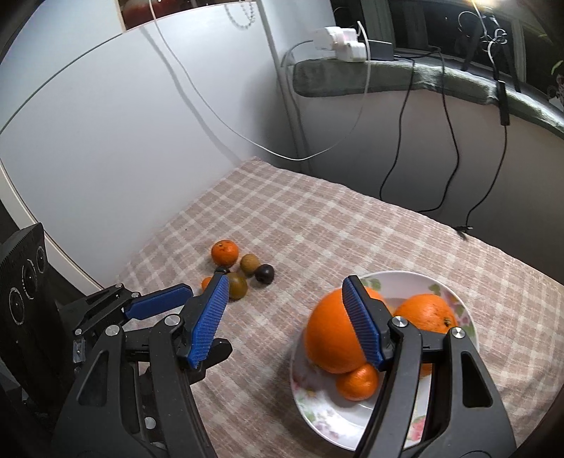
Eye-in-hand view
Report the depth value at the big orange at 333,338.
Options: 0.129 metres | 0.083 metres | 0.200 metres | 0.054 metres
0.129 metres
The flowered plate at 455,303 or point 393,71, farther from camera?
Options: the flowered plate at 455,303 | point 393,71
point 393,71
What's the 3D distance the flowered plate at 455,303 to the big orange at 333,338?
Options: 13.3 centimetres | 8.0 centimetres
13.3 centimetres
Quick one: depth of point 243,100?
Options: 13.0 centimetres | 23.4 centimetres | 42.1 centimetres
42.1 centimetres
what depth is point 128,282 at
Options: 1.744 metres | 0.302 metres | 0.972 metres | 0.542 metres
0.302 metres
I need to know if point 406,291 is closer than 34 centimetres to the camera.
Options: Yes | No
Yes
